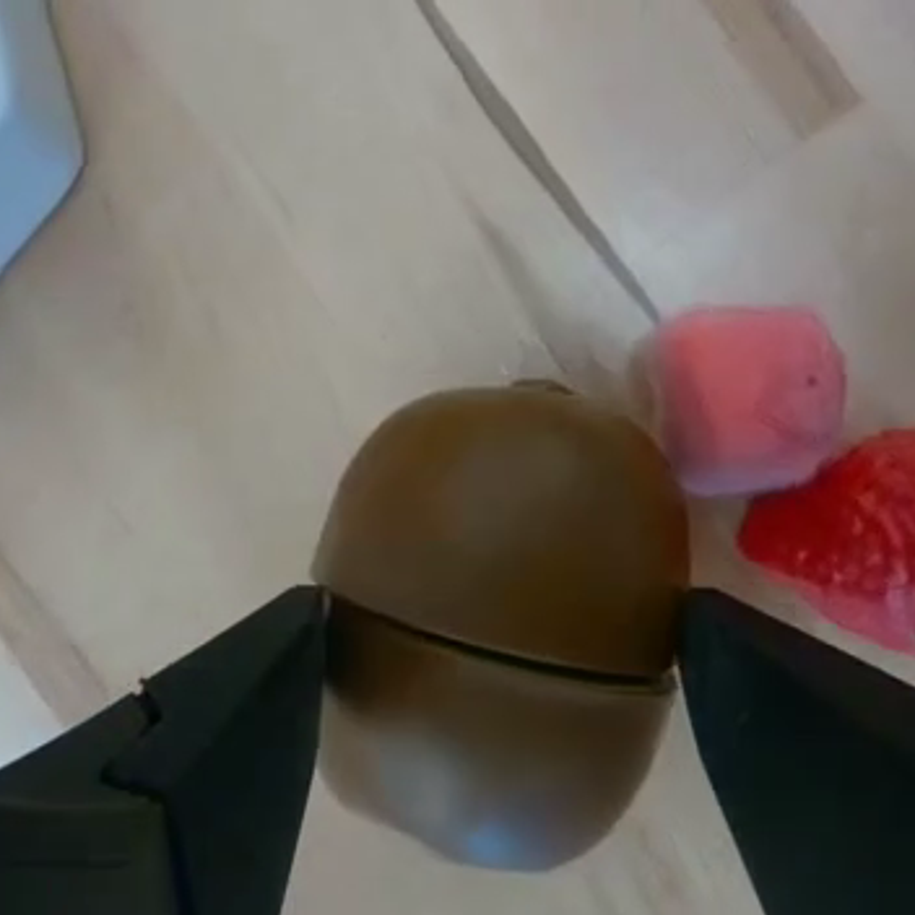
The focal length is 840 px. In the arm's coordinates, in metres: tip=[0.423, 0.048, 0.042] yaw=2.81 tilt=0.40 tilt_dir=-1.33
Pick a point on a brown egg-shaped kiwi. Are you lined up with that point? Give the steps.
Brown egg-shaped kiwi: at (505, 531)
Where the gripper would land: (506, 623)
Gap right in the image ~ 0.001 m
Gap up in the image ~ 0.012 m
Image right, in the arm's axes = (cos(yaw), sin(yaw)) = (cos(2.81), sin(2.81)) = (-0.946, 0.326)
Image up, in the arm's axes = (-sin(yaw), cos(yaw)) = (-0.326, -0.946)
Move = gap right * image right + gap up * image up = 0.001 * (-0.946, 0.326) + 0.012 * (-0.326, -0.946) = (-0.005, -0.011) m
Target = tip + move = (0.423, 0.048) + (-0.005, -0.011) = (0.418, 0.037) m
Length of the move = sqrt((-0.005)**2 + (-0.011)**2) = 0.012 m
Lined up (within 0.02 m)? 0.012 < 0.02, so yes
